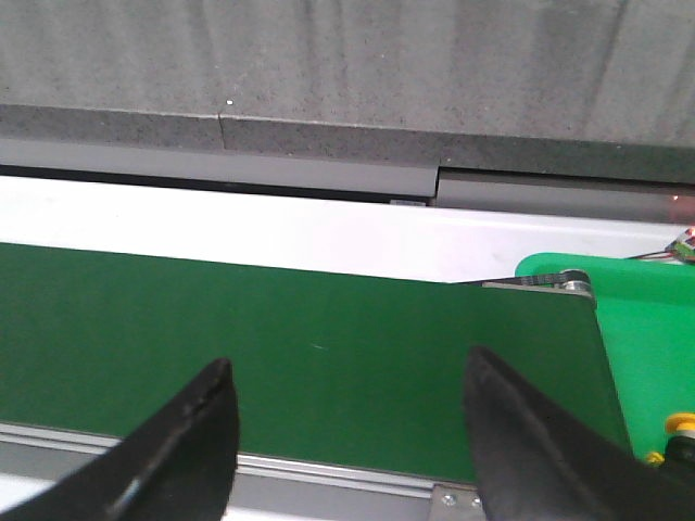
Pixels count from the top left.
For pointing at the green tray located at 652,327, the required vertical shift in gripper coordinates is down.
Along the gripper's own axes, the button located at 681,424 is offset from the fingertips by 21.8 cm right, 16.3 cm down and 19.6 cm forward.
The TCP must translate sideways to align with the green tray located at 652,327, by 25.1 cm right.
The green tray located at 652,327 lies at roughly 44.8 cm from the camera.
